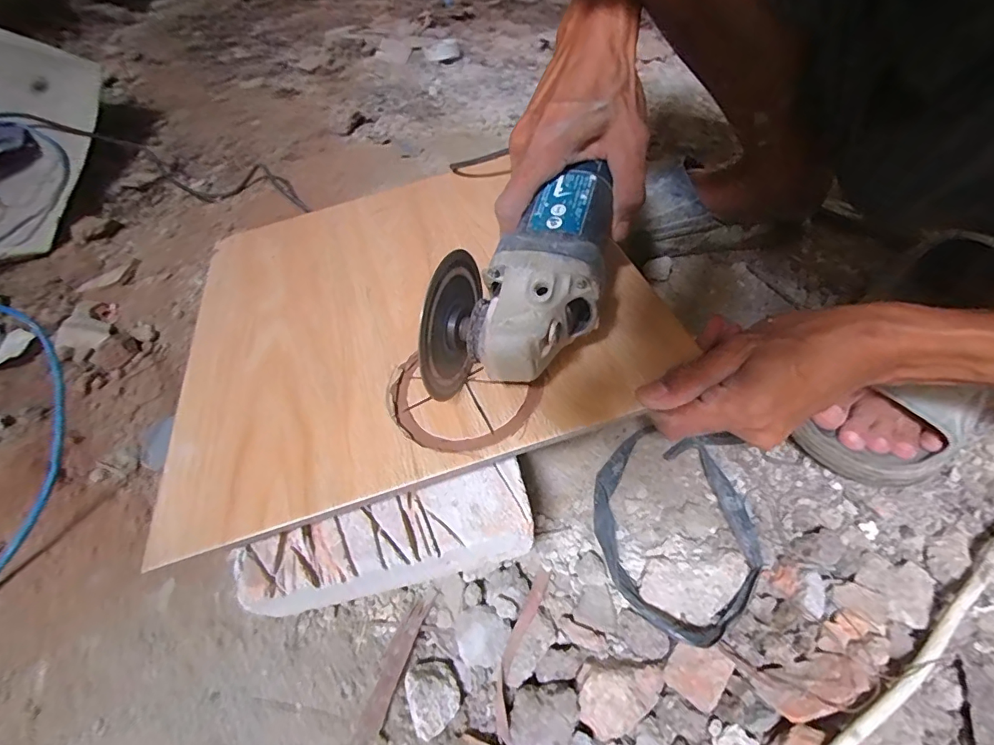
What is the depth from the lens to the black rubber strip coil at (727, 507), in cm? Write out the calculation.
Opposite edges: (697, 436), (697, 647)
Real span across the view ≈ 16.4 cm
Apparent span = 647 - 436 = 211 px
Focal length ≈ 480 px
Distance from the camera = focal length * real span / apparent span = 480 * 16.4 / 211 = 37.3 cm
